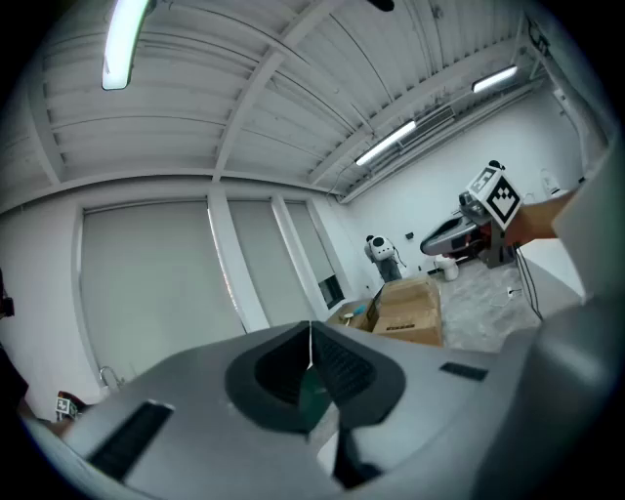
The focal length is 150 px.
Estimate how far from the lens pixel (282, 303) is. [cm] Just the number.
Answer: 184.7
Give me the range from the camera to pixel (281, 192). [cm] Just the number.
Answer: 232.5
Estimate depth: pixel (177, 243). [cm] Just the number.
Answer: 120.2
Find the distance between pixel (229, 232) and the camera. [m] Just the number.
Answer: 1.533
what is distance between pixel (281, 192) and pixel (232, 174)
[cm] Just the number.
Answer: 87.3
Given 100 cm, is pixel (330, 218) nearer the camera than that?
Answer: No.
